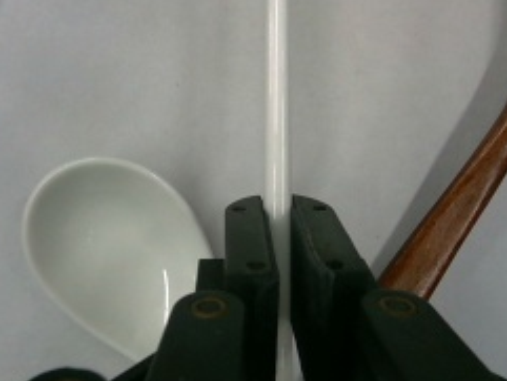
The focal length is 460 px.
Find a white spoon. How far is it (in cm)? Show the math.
Position in the image: (114, 241)
Endpoints: (67, 312), (155, 176)
Span in pixels = sqrt((155 - 67)**2 + (312 - 176)**2) = 162 px
Actual span ~ 4.3 cm
Distance = focal length * actual span / span in pixels = 460 * 4.3 / 162 = 12.2 cm
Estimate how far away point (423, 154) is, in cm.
13.0
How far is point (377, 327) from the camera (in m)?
0.063
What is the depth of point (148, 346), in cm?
12.2
